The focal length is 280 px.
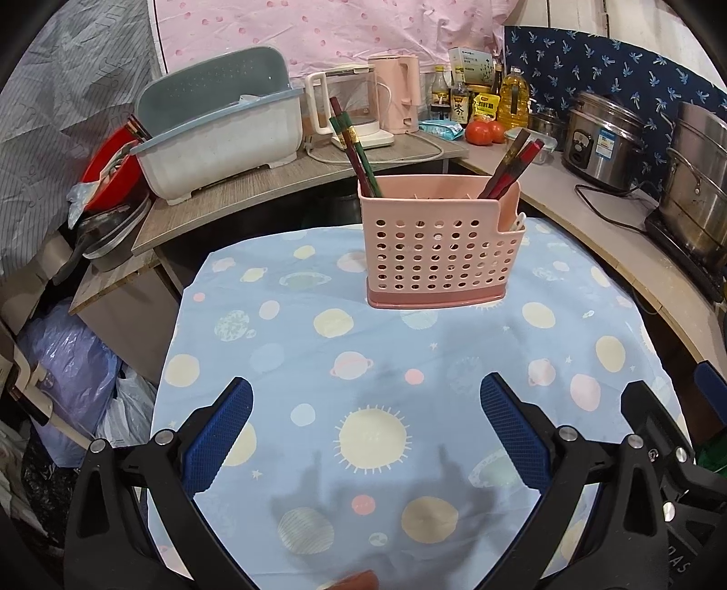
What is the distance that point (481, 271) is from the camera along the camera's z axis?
11.91 inches

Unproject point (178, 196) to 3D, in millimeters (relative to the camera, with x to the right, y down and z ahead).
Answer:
(-423, -223, 506)

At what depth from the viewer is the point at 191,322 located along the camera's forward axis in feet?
1.10

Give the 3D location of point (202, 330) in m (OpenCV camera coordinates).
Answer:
(-0.215, 0.048, 0.327)

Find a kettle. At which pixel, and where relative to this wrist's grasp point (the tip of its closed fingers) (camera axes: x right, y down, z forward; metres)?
(400, 99), offset (0.099, -0.568, 0.494)

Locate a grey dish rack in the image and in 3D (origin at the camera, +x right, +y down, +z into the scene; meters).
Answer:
(218,126), at (-0.291, -0.336, 0.430)

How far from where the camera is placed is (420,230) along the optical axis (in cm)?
26.3

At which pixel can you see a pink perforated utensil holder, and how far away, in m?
(441, 244), 0.273 m

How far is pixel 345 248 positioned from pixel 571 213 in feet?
1.47

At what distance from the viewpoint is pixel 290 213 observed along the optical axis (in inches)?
28.11

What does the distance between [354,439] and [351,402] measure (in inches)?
1.49

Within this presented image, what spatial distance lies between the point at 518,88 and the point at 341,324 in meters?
0.90

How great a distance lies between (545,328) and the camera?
0.960ft

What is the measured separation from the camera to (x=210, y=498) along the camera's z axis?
18.1cm

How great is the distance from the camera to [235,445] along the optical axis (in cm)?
22.4

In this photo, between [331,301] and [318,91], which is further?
[318,91]

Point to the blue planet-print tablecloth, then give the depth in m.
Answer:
(364,363), 0.286 m

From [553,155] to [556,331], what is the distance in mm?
754

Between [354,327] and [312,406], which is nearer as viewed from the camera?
[312,406]

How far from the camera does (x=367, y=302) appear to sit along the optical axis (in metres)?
0.35

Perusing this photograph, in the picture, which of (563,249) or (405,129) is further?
(405,129)
